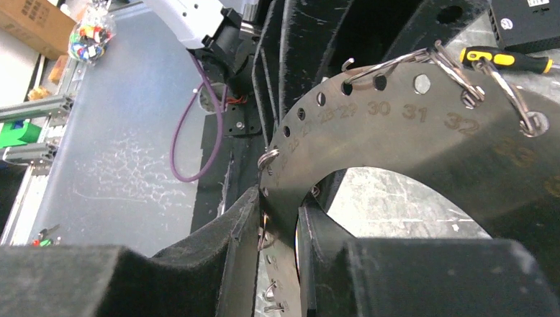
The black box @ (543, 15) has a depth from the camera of 15.2 inches.
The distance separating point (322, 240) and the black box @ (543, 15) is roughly 19.5 inches.
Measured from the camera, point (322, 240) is 3.3 inches away.
